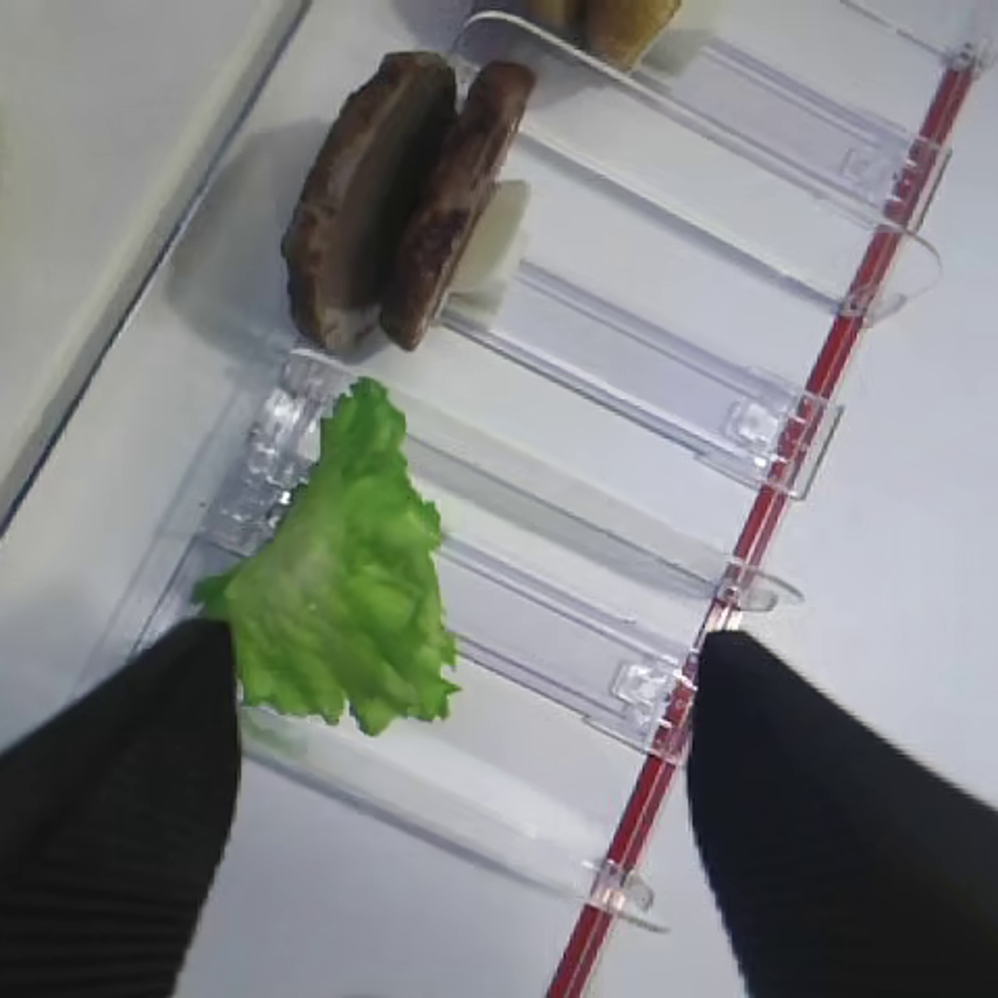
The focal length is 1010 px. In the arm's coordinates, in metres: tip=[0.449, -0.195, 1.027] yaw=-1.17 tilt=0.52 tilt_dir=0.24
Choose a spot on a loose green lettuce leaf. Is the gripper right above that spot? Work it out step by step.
Loose green lettuce leaf: at (339, 583)
Where the gripper would land: (420, 639)
Gap right in the picture: about -0.021 m
Gap up in the picture: about 0.013 m
Picture right, in the arm's axes = (cos(yaw), sin(yaw)) = (cos(-1.17), sin(-1.17)) = (0.390, -0.921)
Picture up, in the arm's axes = (-sin(yaw), cos(yaw)) = (0.921, 0.390)
Move = gap right * picture right + gap up * picture up = -0.021 * (0.390, -0.921) + 0.013 * (0.921, 0.390) = (0.004, 0.024) m
New position = tip + move = (0.449, -0.195) + (0.004, 0.024) = (0.453, -0.171) m
Distance to move = sqrt(0.004^2 + 0.024^2) = 0.024 m
Lined up (within 0.02 m)? 0.024 >= 0.02, so no
